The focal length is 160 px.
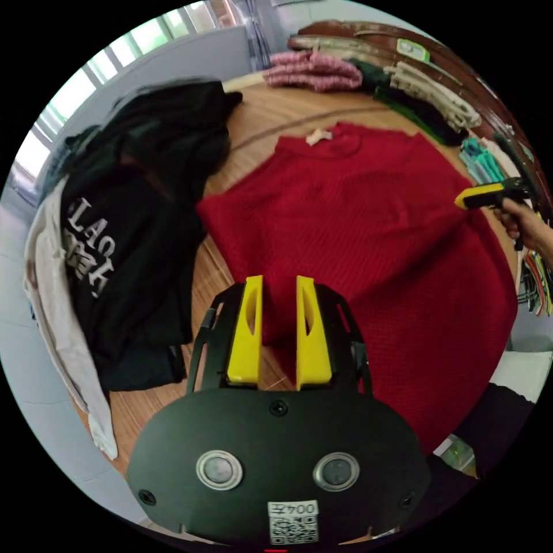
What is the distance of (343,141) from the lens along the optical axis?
23.0 cm

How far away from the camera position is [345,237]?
18.3 centimetres

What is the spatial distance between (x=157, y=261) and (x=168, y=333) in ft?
0.32

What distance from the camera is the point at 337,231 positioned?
0.614ft

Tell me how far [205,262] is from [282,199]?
5.65 inches

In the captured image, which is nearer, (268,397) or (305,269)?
(268,397)

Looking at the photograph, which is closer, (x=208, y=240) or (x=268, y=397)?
(x=268, y=397)

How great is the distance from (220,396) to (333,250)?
0.578ft

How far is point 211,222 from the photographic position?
0.20 m

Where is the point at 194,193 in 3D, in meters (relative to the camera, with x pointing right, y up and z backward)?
(-0.144, 0.153, -0.234)

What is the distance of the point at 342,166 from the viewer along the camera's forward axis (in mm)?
220

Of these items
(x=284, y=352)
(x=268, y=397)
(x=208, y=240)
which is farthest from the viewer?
(x=208, y=240)

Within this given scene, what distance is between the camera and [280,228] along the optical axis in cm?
20.0

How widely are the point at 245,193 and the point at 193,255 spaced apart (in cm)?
12.1

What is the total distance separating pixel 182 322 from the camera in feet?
0.63

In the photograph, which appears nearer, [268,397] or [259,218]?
[268,397]

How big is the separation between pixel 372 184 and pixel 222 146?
0.28 m

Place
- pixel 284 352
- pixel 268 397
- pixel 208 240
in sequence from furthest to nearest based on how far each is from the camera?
pixel 208 240 > pixel 284 352 > pixel 268 397

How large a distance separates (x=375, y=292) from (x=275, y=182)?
21.3 cm

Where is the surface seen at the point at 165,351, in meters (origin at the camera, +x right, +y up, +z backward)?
(-0.157, -0.096, -0.182)

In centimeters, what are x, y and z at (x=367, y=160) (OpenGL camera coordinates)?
(16.2, 22.0, -21.7)

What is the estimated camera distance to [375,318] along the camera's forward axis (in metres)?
0.17

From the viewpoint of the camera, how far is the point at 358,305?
0.577 ft
